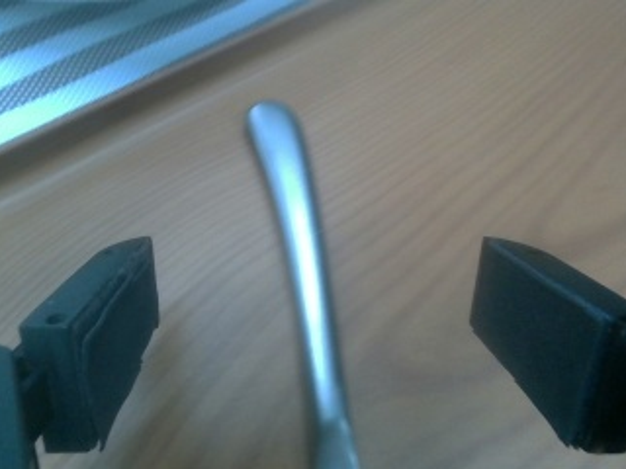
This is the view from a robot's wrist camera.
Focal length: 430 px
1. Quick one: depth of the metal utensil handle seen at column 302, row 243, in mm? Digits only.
137
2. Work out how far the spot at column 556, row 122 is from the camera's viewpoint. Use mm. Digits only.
183
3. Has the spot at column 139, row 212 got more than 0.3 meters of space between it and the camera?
No.
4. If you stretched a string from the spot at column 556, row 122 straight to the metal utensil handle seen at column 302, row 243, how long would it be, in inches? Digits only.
4.8
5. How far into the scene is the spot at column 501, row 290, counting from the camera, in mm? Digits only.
91
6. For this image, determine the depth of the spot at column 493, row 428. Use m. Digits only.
0.130
